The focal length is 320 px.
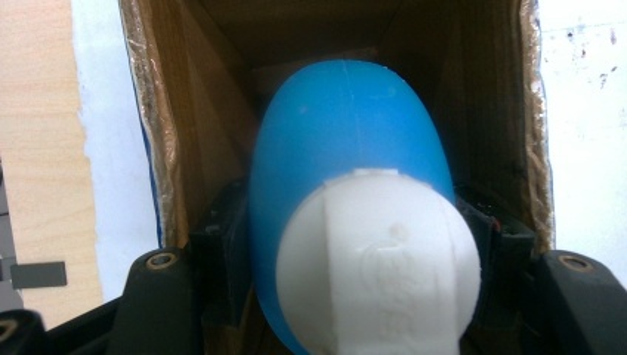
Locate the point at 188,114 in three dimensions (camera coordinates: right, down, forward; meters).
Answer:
(-0.038, -0.019, 0.097)

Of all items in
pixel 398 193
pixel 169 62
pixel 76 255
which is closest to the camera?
pixel 398 193

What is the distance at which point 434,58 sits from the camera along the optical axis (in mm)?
130

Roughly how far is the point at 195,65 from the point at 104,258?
0.224 meters

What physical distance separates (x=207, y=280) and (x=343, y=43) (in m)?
0.183

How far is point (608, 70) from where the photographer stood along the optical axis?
23.8cm

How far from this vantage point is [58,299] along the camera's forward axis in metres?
0.271

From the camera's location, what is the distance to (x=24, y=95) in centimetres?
25.9

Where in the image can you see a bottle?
(348, 139)

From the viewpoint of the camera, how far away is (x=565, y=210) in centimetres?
24.5

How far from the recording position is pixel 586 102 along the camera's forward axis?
23.9 cm

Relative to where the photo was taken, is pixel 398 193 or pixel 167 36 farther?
pixel 167 36

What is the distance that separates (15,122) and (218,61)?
0.779 feet

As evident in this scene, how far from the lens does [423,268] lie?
52 millimetres

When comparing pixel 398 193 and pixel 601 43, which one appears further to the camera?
pixel 601 43

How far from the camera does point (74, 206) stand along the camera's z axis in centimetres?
26.4

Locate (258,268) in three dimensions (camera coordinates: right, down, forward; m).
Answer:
(-0.014, 0.023, 0.082)

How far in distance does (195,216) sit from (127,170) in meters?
0.208
